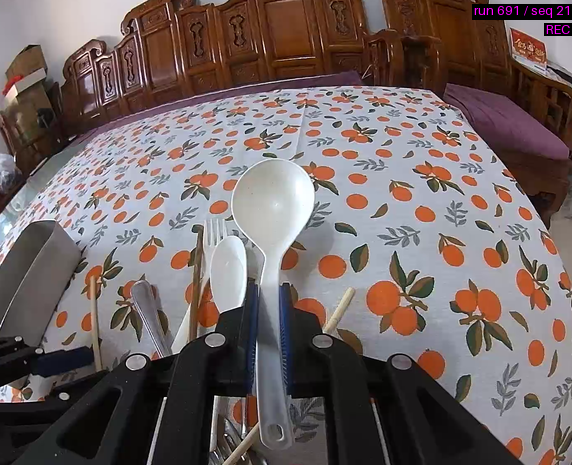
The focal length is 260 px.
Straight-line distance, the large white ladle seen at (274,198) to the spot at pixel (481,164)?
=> ~291 mm
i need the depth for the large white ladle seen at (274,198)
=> ~167 mm
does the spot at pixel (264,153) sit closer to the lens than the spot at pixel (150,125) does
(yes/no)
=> yes
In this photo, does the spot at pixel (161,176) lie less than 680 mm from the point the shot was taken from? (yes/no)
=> yes
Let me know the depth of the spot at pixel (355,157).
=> ~290 mm
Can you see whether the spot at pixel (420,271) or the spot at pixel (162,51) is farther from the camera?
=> the spot at pixel (162,51)
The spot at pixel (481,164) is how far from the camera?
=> ~255 mm
